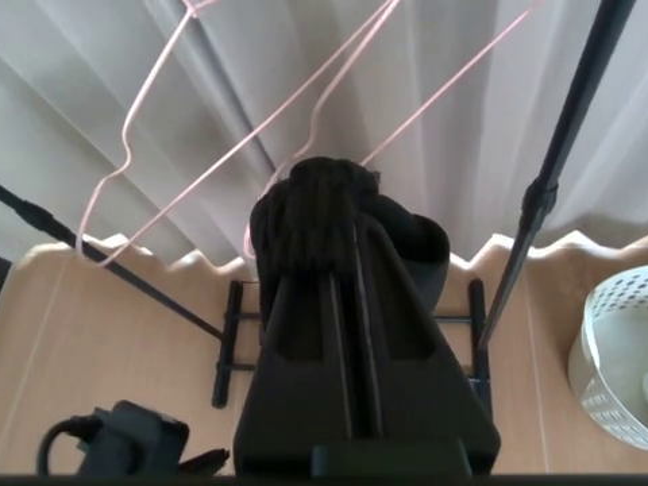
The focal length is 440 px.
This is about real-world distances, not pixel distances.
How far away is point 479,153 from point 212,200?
2.090 feet

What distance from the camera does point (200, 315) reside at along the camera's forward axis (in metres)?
1.490

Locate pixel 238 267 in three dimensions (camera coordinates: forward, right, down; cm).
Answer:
(153.6, -30.3, 8.8)

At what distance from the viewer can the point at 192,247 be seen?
1512 millimetres

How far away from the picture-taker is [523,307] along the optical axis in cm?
127.4

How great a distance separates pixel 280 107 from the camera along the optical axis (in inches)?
31.20

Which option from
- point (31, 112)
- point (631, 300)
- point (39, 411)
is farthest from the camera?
point (39, 411)

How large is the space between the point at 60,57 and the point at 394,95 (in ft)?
1.913

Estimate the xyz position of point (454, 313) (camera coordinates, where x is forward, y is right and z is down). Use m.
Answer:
(1.303, 0.382, 0.208)

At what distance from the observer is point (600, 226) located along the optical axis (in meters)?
1.192

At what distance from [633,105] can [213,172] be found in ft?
2.678

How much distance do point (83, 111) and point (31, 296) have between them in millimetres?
1189

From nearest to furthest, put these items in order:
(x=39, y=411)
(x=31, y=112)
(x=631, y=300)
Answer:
(x=31, y=112), (x=631, y=300), (x=39, y=411)

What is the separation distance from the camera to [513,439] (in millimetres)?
1132

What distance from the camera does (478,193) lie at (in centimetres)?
101.2

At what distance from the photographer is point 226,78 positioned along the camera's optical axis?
725 millimetres

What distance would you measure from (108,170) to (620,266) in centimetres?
141.5

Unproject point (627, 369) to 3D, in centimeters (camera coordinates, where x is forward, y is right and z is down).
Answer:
(113.6, 77.2, 32.2)

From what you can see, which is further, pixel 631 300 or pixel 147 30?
pixel 631 300

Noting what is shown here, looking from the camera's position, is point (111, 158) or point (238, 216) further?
point (238, 216)

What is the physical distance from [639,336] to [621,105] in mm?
696

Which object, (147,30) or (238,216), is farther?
(238,216)

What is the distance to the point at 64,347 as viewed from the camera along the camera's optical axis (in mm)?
1543
